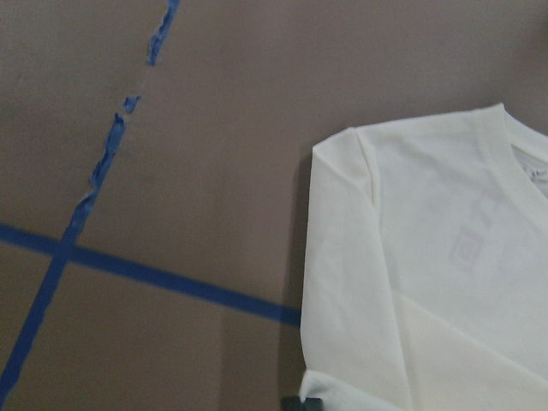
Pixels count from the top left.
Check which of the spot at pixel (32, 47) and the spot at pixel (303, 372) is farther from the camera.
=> the spot at pixel (32, 47)
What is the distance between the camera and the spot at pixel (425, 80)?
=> 32.5 cm
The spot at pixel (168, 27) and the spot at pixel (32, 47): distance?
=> 9.9 cm
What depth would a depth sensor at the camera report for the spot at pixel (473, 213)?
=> 29.2 cm
